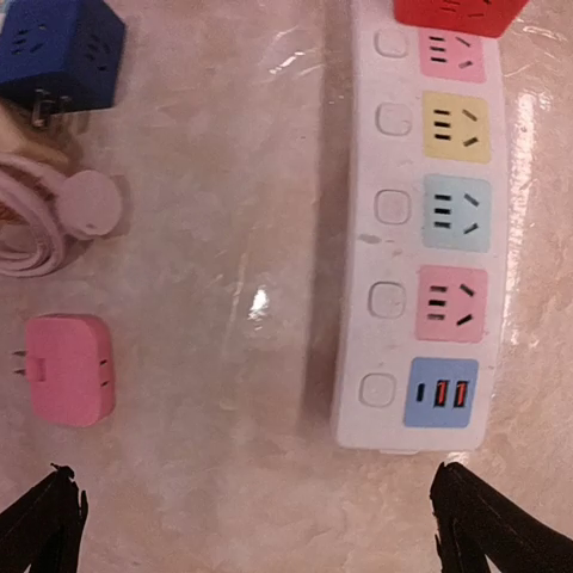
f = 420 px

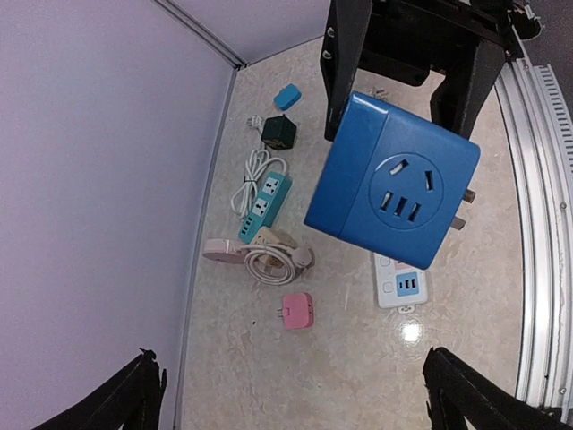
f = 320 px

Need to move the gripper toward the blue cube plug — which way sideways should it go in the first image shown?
left

